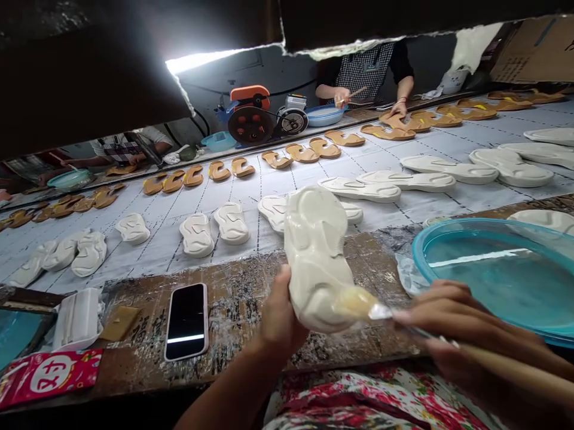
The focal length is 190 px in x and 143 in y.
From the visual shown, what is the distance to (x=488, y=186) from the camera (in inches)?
22.29

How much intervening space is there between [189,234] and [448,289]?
22.96 inches

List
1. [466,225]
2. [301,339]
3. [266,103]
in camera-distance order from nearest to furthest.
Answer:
1. [301,339]
2. [466,225]
3. [266,103]

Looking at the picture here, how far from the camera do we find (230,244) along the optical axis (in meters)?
0.521

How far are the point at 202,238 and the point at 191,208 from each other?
10.65 inches

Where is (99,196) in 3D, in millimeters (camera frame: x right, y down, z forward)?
(-1005, -134, 921)

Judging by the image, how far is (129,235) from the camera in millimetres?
599

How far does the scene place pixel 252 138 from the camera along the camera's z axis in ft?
3.181

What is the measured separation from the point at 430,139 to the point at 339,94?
18.92 inches

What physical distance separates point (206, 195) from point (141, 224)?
0.914 ft

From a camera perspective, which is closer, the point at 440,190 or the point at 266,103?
the point at 440,190

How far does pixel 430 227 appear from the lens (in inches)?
14.40

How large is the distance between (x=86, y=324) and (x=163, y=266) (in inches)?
7.77

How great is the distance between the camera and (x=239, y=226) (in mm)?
535

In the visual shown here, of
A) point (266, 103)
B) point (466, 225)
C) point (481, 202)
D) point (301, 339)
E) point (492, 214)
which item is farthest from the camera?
point (266, 103)

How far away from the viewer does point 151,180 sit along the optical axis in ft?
3.118

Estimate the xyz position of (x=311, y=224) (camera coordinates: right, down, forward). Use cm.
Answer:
(3.0, 1.6, 24.5)

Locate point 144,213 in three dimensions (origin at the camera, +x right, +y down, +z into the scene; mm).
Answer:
(-601, -6, 744)

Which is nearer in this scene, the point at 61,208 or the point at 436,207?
the point at 436,207

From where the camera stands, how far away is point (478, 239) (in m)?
0.383

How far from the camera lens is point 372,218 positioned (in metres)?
0.541

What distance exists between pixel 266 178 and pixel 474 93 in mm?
1181
